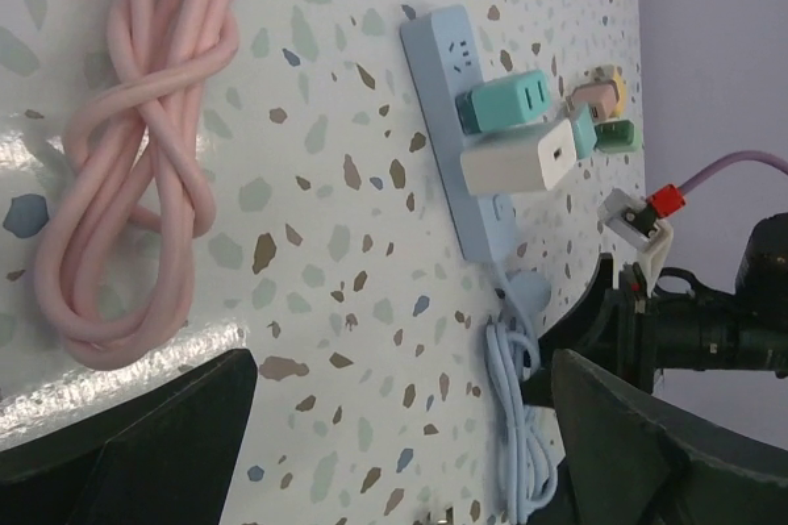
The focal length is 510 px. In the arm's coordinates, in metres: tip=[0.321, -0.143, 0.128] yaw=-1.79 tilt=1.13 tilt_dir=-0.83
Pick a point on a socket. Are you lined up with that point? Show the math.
Socket: at (440, 46)
Spot straight below the gripper: (197, 327)
Gap right in the picture ≈ 0.140 m
Gap up in the picture ≈ 0.162 m
Picture right, in the arm's axes = (cos(yaw), sin(yaw)) = (cos(-1.79), sin(-1.79)) = (-0.217, -0.976)
Picture up, in the arm's axes = (-sin(yaw), cos(yaw)) = (0.976, -0.217)
Move = gap right × picture right + gap up × picture up = 0.140 × (-0.217, -0.976) + 0.162 × (0.976, -0.217) = (0.128, -0.172) m
New position = tip + move = (0.321, -0.143) + (0.128, -0.172) = (0.449, -0.315) m
Distance to move = √(0.128² + (-0.172)²) = 0.214 m
Lined up (within 0.02 m)? 0.214 ≥ 0.02, so no
